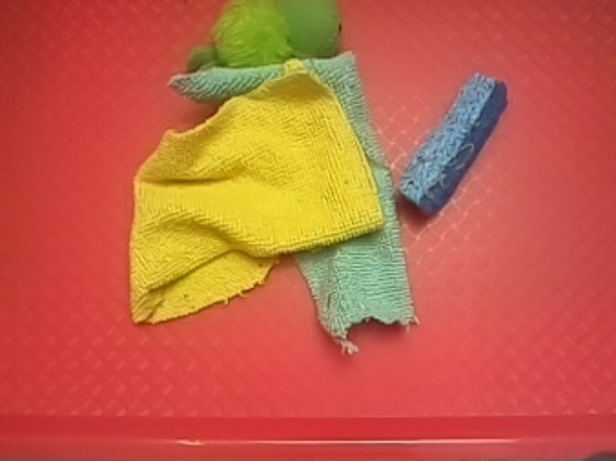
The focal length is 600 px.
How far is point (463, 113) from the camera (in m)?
0.269
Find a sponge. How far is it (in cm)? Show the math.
Position in the image: (452, 144)
Opposite edges: (414, 205), (494, 79)
Span in pixels = sqrt((494 - 414)**2 + (205 - 79)**2) = 149 px
True span ~ 6.9 cm
Distance from the camera = focal length * true span / span in pixels = 600 * 6.9 / 149 = 27.8 cm
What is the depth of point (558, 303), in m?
0.282
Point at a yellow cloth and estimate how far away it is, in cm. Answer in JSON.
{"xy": [246, 188], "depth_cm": 27.8}
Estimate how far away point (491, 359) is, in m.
0.280
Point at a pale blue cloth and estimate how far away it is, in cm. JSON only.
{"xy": [363, 245], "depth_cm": 27.5}
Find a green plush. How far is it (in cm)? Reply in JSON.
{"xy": [281, 24], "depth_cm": 27.5}
